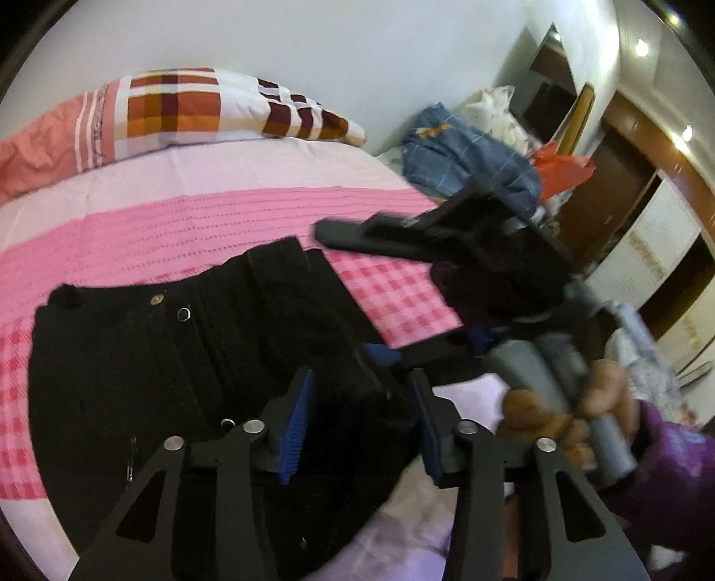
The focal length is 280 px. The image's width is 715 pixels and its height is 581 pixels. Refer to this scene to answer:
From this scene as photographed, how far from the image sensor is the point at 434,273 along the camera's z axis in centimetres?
12.8

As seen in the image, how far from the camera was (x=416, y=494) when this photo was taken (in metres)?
0.162

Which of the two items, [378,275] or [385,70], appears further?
[385,70]

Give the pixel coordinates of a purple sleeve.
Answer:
[670, 483]

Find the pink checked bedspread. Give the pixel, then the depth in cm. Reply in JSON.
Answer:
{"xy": [393, 295], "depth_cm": 29.8}

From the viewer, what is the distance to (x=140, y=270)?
19.3 centimetres

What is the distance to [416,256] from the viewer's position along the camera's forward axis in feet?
0.373

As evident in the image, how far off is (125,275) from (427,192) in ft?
2.285

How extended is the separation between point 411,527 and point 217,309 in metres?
0.199

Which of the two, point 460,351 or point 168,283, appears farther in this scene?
point 168,283

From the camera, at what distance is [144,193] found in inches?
9.91

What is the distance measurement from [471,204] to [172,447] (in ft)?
0.450

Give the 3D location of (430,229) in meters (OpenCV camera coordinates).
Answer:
(0.029, -0.029, 0.106)

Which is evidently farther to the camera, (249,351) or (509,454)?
(249,351)

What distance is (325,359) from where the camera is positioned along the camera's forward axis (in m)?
0.143

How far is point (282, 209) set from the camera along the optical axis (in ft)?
1.069

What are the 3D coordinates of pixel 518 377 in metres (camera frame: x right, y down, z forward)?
(0.081, 0.038, 0.118)

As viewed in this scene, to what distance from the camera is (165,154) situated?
318 millimetres

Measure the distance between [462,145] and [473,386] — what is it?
0.733 metres
